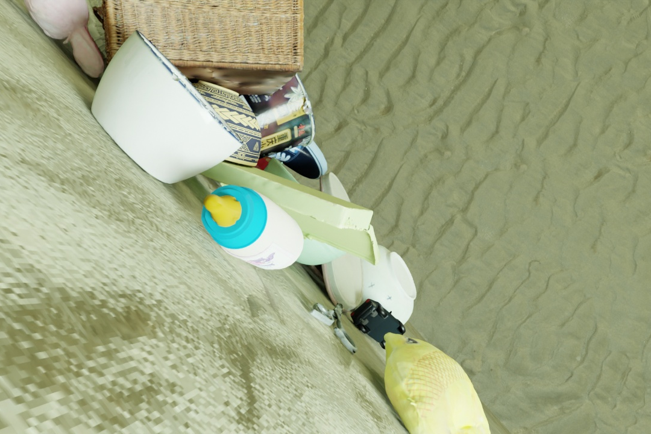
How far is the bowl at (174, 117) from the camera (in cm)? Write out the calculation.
Edge pixels: (118, 48), (219, 163)
Real size ≈ 11.7 cm
Apparent size = √((219 - 118)² + (163 - 48)²) = 153 px
Focal length ≈ 550 px
Distance = focal length × real size / apparent size = 550 × 11.7 / 153 = 42.1 cm
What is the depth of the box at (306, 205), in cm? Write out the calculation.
Edge pixels: (202, 174), (377, 261)
Real size ≈ 18.8 cm
Apparent size = √((377 - 202)² + (261 - 174)²) = 195 px
Distance = focal length × real size / apparent size = 550 × 18.8 / 195 = 53.0 cm
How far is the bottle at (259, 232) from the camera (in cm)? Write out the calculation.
Edge pixels: (204, 199), (300, 254)
Real size ≈ 8.3 cm
Apparent size = √((300 - 204)² + (254 - 199)²) = 111 px
Distance = focal length × real size / apparent size = 550 × 8.3 / 111 = 41.1 cm
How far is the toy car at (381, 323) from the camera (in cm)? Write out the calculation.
Edge pixels: (364, 301), (402, 334)
Real size ≈ 7.0 cm
Apparent size = √((402 - 364)² + (334 - 301)²) = 50 px
Distance = focal length × real size / apparent size = 550 × 7.0 / 50 = 77.0 cm
